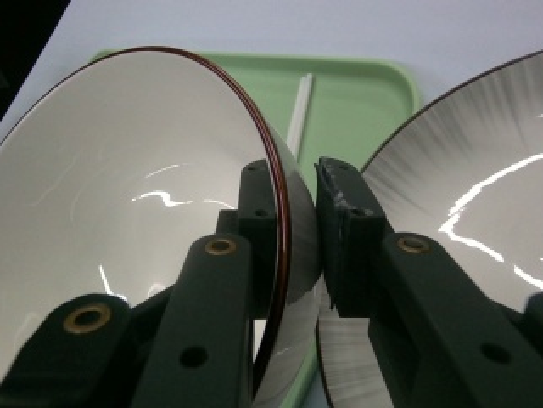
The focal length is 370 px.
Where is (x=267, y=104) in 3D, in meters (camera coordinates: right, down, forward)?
(-0.003, -0.065, 0.241)

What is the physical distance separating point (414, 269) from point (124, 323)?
0.167 ft

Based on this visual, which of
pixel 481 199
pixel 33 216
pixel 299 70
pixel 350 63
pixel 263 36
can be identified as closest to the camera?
pixel 481 199

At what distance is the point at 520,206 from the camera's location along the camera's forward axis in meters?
0.143

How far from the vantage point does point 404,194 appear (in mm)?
159

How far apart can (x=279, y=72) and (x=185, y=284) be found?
207mm

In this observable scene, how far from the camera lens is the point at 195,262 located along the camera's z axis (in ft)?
0.229

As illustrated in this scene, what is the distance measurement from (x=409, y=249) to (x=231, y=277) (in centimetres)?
3.6

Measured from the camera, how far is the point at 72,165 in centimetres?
17.2

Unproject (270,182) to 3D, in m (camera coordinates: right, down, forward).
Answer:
(0.000, -0.006, 0.096)

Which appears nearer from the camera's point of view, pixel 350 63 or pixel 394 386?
pixel 394 386

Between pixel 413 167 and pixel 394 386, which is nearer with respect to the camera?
pixel 394 386

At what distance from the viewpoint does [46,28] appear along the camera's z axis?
59.3 cm

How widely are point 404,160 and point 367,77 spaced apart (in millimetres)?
69

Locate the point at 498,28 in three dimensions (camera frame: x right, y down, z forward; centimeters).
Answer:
(10.9, -8.5, 17.5)

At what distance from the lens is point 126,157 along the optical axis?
0.173m

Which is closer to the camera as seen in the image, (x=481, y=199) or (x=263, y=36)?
(x=481, y=199)

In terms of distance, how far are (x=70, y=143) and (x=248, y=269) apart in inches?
5.42

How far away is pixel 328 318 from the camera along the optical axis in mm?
146

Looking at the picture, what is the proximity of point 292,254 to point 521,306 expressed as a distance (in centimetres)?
10.3

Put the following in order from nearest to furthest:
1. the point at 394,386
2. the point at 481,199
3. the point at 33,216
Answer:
1. the point at 394,386
2. the point at 481,199
3. the point at 33,216

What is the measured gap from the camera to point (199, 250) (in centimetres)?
7.3

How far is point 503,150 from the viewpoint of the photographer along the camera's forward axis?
0.485 feet
